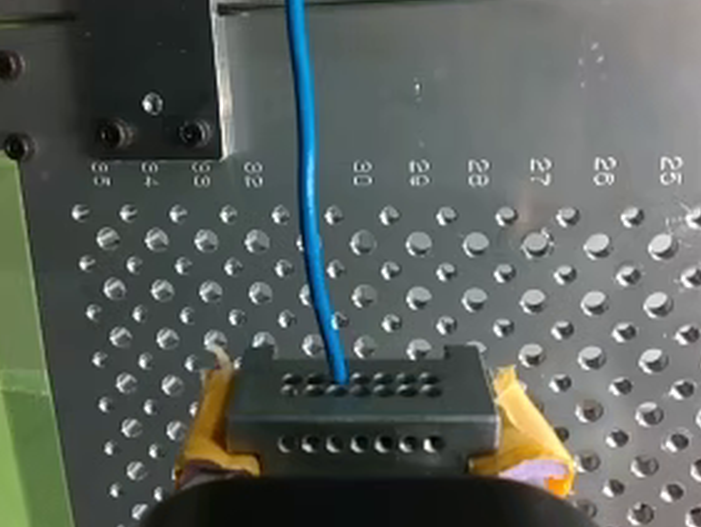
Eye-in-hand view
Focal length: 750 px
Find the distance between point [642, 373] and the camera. About 0.261 m.
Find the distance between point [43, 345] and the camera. About 0.308 m.
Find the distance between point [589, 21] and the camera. About 0.236 m.
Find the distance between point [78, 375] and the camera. About 0.308 m.
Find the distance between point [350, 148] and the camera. About 0.261 m.
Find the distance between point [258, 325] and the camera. About 0.286 m.
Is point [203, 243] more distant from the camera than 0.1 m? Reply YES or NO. YES.
